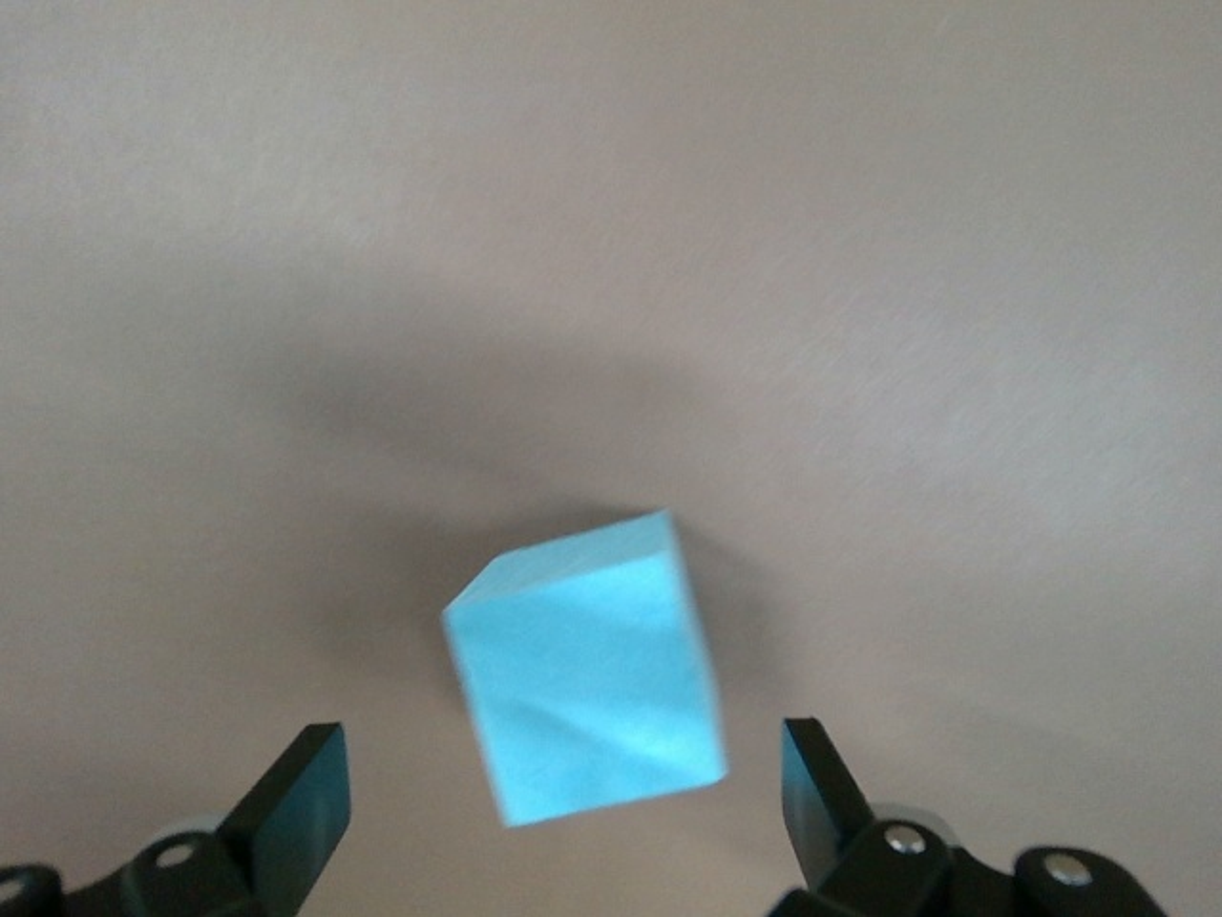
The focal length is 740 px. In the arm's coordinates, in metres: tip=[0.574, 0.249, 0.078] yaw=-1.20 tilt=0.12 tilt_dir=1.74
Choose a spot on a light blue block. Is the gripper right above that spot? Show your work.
Light blue block: pixel (575, 635)
Going straight down, the gripper lands at: (581, 692)
Error right in the image ≈ -0.001 m
Error up in the image ≈ 0.016 m
Image right, in the arm's axes = (cos(yaw), sin(yaw)) = (cos(-1.20), sin(-1.20)) = (0.362, -0.932)
Image up, in the arm's axes = (-sin(yaw), cos(yaw)) = (0.932, 0.362)
Move = error right × image right + error up × image up = -0.001 × (0.362, -0.932) + 0.016 × (0.932, 0.362) = (0.015, 0.007) m
Target = tip + move = (0.574, 0.249) + (0.015, 0.007) = (0.589, 0.256) m
Distance to move = √(0.015² + 0.007²) = 0.017 m
Lined up (within 0.02 m)? 0.017 < 0.02, so yes
